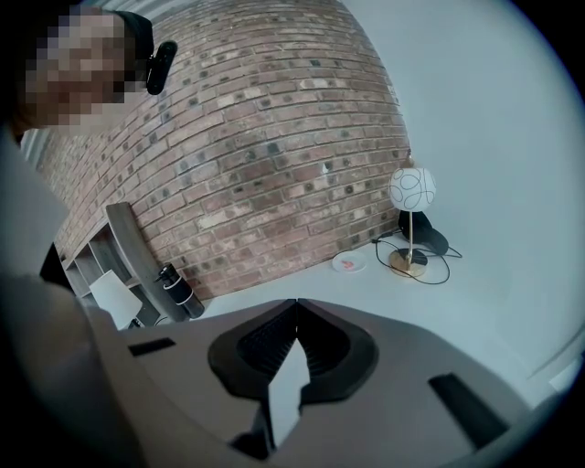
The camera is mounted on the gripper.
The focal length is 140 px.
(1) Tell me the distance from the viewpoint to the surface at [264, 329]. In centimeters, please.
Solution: about 6.3cm
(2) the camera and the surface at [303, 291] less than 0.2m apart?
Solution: nope
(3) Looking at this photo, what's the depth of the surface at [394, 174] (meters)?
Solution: about 0.313m
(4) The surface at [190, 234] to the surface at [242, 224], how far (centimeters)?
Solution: about 22.5cm
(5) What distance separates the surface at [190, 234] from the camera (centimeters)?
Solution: about 47.7cm
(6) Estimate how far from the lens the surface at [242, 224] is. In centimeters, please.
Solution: about 51.2cm
